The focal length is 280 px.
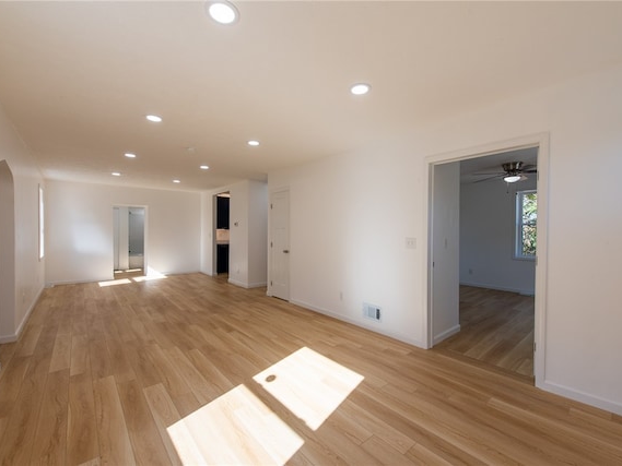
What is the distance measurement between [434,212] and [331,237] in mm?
1535

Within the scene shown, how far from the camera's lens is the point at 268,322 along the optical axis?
3.95 m

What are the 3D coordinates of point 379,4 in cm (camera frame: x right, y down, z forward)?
(35, -115, 142)

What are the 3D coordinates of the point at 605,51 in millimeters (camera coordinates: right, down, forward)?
(1883, -1162, 1845)

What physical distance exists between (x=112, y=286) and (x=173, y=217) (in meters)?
2.44

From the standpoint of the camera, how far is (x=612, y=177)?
206 cm

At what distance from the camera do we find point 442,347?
3198mm

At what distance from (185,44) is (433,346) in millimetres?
3603

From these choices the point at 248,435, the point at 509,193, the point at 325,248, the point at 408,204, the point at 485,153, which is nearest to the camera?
the point at 248,435

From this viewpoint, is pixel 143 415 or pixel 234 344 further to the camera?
pixel 234 344

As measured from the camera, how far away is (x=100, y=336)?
3332mm

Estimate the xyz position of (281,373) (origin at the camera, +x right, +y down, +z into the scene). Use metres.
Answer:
(-0.27, 1.29, 2.54)

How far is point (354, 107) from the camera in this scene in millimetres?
2579

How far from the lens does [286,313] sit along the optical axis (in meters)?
4.38

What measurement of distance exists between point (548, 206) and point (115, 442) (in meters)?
3.52

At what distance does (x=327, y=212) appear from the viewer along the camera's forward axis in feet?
14.1

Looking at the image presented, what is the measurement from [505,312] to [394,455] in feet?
12.9

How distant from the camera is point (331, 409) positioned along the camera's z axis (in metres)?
2.04

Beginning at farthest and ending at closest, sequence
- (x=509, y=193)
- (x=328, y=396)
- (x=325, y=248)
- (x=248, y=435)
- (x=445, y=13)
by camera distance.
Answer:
1. (x=509, y=193)
2. (x=325, y=248)
3. (x=328, y=396)
4. (x=248, y=435)
5. (x=445, y=13)

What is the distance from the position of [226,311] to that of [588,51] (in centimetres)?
474

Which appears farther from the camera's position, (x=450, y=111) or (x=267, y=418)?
(x=450, y=111)

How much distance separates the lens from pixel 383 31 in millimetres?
1599

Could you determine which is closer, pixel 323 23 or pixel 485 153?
pixel 323 23
